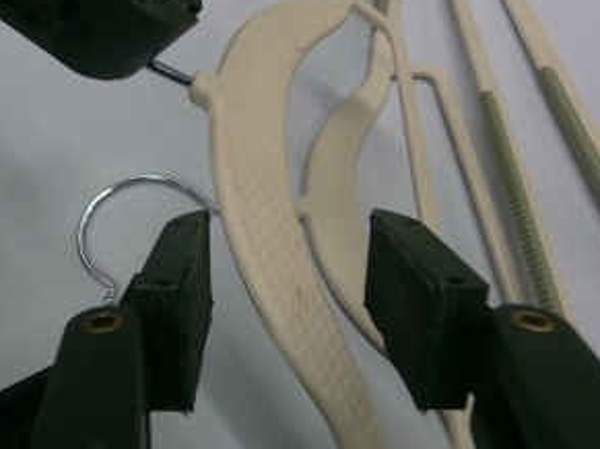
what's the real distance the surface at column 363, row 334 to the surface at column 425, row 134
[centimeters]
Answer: 9.3cm.
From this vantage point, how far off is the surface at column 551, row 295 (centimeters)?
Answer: 15.9cm.
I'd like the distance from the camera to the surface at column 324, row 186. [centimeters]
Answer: 17.2cm.
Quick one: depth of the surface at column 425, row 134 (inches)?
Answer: 7.6in.
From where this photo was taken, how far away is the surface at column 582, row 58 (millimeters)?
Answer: 230mm.
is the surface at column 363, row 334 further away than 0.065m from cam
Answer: Yes.
